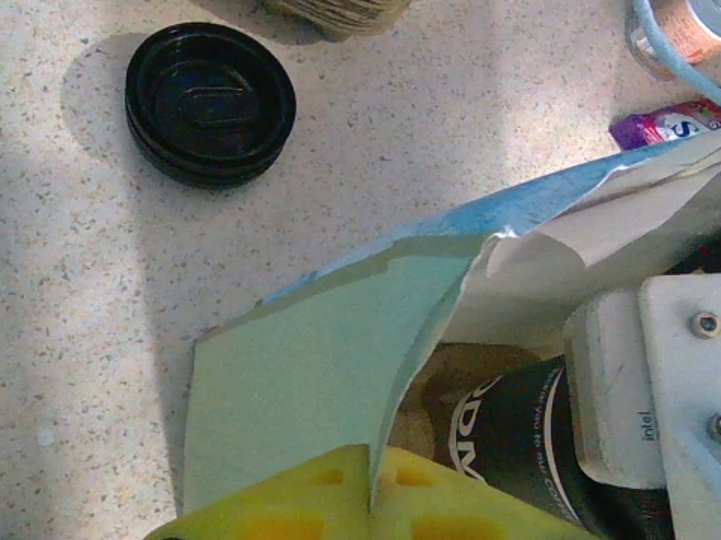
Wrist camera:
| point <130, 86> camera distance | 297 millimetres |
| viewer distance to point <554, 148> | 454 millimetres |
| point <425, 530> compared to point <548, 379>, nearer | Point <425, 530> |
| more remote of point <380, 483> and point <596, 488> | Point <596, 488> |
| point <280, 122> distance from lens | 328 millimetres |
